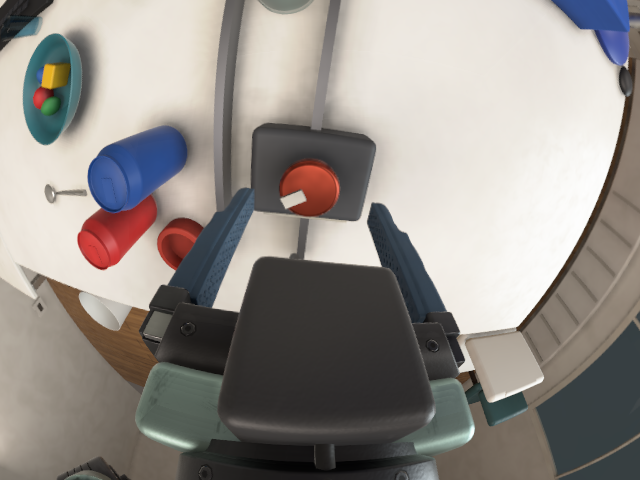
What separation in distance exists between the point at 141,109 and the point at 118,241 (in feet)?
0.54

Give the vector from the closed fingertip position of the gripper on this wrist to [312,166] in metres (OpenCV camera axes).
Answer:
(-0.001, -0.035, 0.021)

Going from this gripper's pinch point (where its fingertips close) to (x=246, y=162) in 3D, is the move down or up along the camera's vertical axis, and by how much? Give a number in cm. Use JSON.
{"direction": "up", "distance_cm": 6.7}

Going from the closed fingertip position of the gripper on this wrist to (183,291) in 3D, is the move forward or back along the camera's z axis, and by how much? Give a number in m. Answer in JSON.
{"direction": "back", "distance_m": 0.094}

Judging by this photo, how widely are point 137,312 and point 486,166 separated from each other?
2.35 metres

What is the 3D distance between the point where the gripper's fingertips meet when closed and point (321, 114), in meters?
0.11

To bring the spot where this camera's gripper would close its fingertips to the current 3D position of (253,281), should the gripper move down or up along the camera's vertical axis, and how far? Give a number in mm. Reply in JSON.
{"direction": "down", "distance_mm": 32}

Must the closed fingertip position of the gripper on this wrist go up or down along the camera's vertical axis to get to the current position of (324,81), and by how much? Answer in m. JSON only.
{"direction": "up", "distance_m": 0.124}

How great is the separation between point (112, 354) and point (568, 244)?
13.832 ft

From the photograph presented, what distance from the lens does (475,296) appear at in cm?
41.0

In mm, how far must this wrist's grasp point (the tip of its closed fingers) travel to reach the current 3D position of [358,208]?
93

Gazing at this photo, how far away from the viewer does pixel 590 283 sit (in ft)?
3.56

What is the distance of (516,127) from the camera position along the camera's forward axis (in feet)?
0.76

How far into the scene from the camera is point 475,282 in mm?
388

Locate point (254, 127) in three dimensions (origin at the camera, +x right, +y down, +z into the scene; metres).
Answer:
(-0.073, -0.125, 0.244)

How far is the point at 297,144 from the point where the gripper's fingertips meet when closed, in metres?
0.08

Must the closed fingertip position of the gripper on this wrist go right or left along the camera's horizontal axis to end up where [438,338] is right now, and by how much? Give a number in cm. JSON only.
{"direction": "right", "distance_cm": 4.1}

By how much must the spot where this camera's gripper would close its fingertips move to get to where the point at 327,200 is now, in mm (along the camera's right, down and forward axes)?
(12, -10, 38)

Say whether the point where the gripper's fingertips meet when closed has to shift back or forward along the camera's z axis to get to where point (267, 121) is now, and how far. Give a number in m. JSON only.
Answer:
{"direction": "forward", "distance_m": 0.074}

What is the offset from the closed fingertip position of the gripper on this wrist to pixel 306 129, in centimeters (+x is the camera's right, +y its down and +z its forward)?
(-0.7, -8.1, 4.8)
